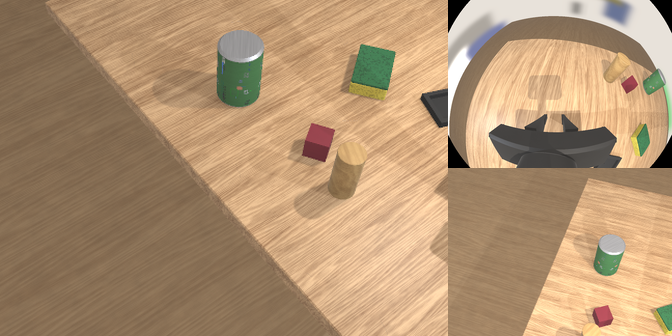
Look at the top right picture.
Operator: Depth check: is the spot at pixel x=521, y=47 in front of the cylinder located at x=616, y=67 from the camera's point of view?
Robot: nope
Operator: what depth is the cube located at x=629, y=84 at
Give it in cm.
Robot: 16.0 cm
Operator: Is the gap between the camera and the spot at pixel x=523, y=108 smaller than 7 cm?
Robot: nope
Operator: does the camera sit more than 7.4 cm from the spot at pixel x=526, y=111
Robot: yep
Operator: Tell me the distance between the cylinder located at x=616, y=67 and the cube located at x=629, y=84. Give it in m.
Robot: 0.083 m
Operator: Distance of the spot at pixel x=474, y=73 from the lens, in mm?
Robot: 1216 mm
